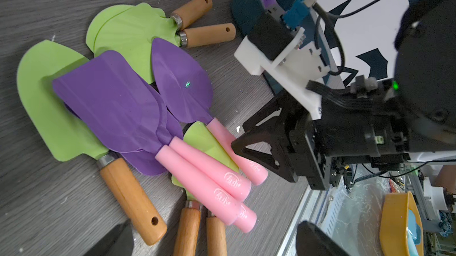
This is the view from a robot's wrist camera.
- the yellow handle at 124,185 longest dimension (centimeters): 7.7
- range to the yellow handle at 124,185 (centimeters): 16.9
